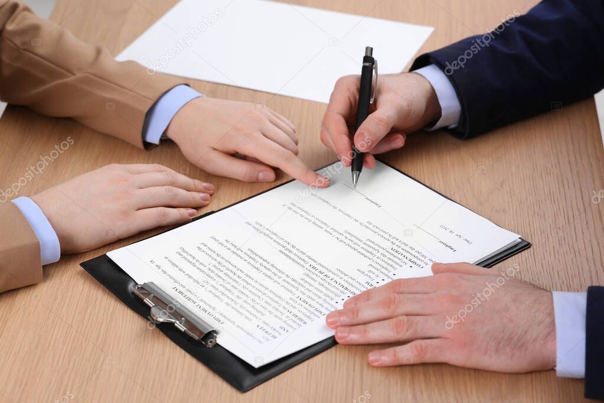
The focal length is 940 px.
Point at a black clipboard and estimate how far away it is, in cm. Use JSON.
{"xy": [222, 354], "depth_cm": 73.0}
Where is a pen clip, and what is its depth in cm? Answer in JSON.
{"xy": [375, 84], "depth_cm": 93.9}
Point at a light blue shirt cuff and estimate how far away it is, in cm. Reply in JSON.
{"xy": [570, 333], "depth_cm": 72.5}
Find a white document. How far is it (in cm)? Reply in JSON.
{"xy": [307, 256], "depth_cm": 81.4}
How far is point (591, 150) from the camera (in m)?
0.940
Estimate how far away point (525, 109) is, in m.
0.981
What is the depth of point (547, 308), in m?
0.740
